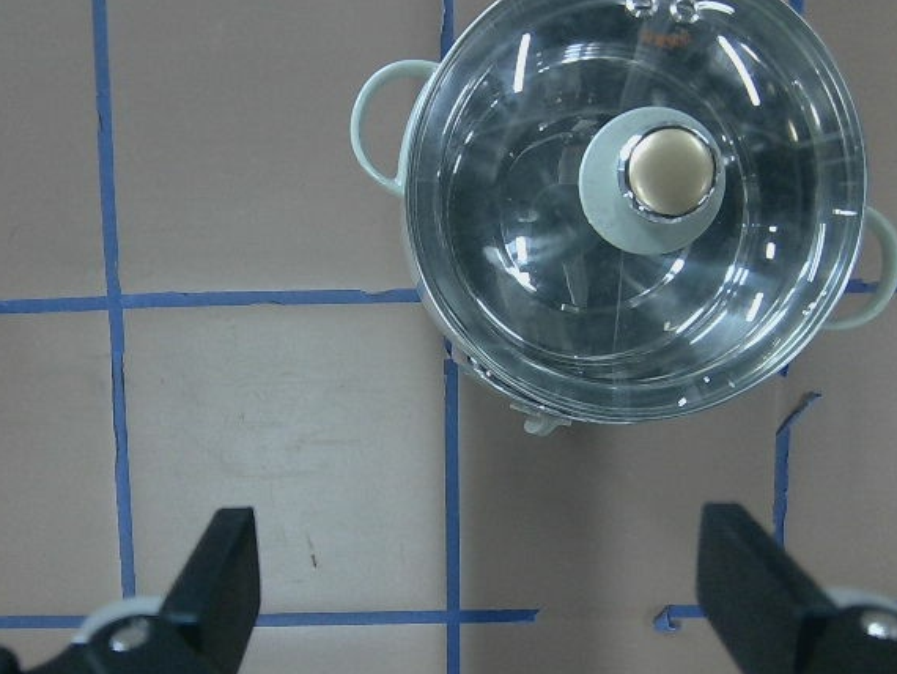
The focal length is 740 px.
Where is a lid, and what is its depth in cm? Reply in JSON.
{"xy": [636, 164], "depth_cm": 32.3}
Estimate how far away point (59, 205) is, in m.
0.516
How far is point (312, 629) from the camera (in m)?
0.542
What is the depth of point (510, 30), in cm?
37.6
